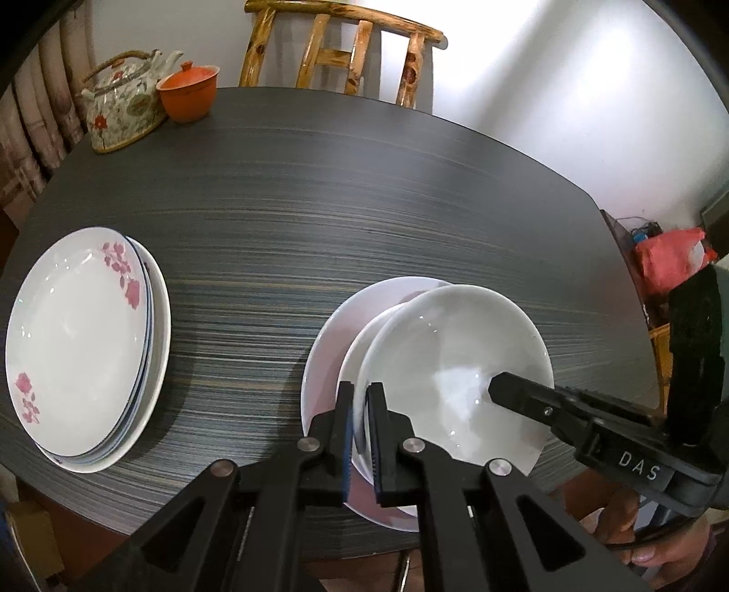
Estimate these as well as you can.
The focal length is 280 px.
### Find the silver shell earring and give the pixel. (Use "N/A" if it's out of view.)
N/A

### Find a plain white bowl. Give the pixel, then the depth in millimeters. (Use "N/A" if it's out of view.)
[455, 364], 140 millimetres

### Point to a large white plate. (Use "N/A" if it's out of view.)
[328, 332]

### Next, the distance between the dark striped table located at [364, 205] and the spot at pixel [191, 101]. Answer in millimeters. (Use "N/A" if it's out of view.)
approx. 266 millimetres

